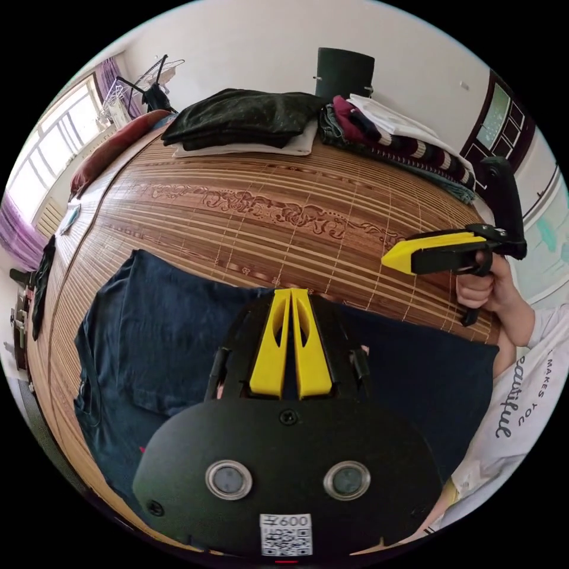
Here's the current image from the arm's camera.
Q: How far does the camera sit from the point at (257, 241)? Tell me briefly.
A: 23.4 centimeters or so.
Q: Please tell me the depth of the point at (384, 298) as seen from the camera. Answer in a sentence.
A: Its depth is about 21.0 centimeters.
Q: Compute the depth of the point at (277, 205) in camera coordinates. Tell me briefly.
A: Somewhere near 23.9 centimeters.
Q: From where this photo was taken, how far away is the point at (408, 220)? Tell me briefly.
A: 22.3 centimeters or so.
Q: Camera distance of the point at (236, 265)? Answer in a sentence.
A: That's 24.0 centimeters.
